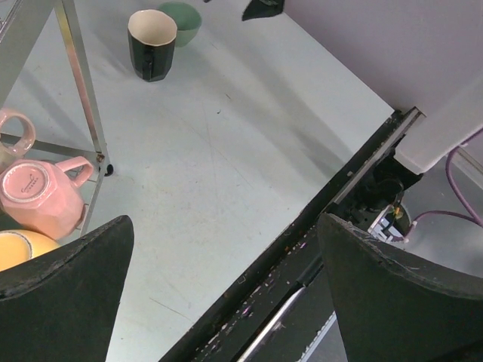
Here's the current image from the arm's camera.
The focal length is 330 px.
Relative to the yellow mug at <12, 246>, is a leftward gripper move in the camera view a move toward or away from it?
toward
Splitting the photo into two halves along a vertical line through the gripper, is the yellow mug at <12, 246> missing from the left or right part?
right
